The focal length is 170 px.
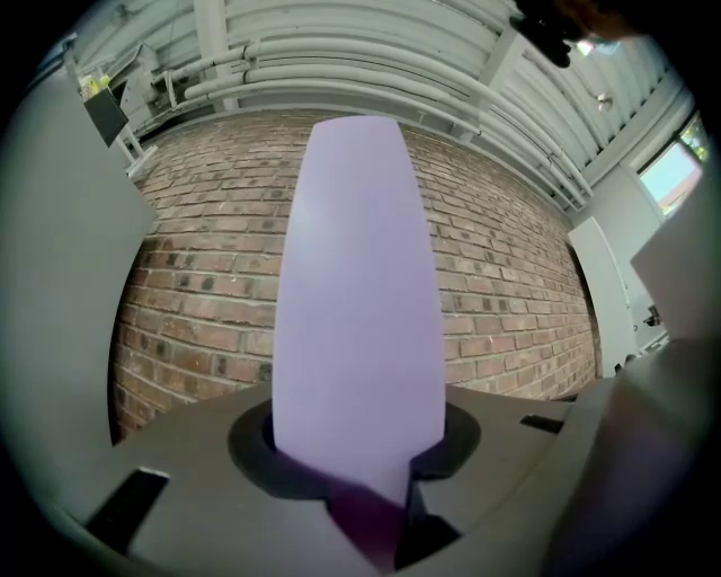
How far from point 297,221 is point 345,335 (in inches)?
2.35

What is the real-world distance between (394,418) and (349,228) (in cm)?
8.7

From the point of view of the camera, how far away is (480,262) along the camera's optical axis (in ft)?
1.627

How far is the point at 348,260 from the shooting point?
0.245ft

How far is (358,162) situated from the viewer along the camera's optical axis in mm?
93

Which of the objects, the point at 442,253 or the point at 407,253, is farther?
the point at 442,253

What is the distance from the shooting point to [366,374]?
0.204ft

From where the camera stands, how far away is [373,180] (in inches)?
3.53

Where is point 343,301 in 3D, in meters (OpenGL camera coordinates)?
(-0.007, -0.006, -0.070)

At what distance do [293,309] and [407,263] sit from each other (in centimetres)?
5.4

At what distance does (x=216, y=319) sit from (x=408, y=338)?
41.3 centimetres

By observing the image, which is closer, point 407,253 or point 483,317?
point 407,253

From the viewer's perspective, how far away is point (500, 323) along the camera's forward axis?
426 mm

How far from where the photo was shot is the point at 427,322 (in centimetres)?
6.9

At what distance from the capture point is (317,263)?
74 mm

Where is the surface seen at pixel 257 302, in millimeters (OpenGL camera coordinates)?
(-222, -32, -337)

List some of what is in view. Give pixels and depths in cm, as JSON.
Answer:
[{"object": "folder", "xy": [358, 305], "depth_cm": 6.9}]

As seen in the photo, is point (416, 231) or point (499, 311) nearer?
point (416, 231)
